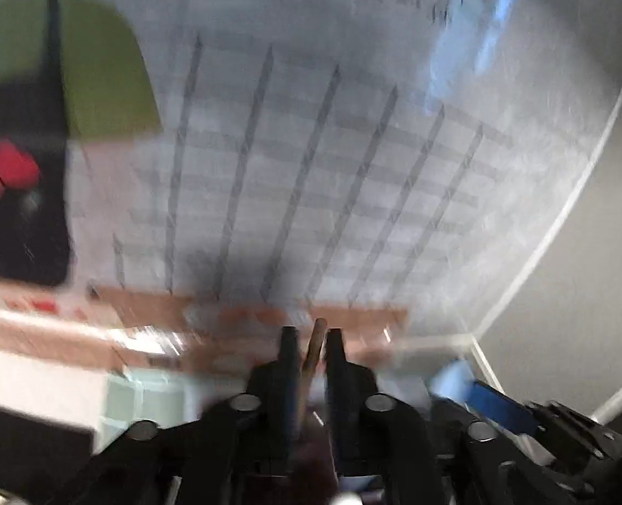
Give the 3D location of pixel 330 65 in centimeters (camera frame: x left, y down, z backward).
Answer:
(-1.1, -10.8, -17.2)

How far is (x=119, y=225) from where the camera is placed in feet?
0.678

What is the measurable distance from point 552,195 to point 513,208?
59 mm

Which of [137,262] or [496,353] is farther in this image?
[496,353]

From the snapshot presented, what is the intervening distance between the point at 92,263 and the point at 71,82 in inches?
5.41

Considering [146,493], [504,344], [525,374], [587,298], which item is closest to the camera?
[146,493]

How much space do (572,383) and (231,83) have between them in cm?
41.9

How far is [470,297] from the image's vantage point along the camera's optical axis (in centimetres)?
35.2

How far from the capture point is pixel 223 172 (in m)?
0.202

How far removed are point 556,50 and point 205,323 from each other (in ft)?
1.266

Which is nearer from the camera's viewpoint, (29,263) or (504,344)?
(29,263)

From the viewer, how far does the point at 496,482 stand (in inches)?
1.73

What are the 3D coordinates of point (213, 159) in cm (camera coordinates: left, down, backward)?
(6.0, -5.8, -19.5)

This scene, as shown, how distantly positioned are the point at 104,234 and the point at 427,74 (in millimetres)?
247

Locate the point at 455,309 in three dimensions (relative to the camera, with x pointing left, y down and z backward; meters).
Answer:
(-0.169, 0.067, -0.362)

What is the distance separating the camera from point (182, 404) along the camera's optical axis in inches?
11.40

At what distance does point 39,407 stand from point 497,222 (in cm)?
48.1

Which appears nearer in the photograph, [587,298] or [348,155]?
[348,155]

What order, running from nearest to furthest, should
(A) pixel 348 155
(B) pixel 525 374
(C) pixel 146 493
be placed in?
(C) pixel 146 493, (A) pixel 348 155, (B) pixel 525 374

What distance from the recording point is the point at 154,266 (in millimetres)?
235

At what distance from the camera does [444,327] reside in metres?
0.380

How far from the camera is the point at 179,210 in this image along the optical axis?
21.2 centimetres

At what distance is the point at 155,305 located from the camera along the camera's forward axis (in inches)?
10.23
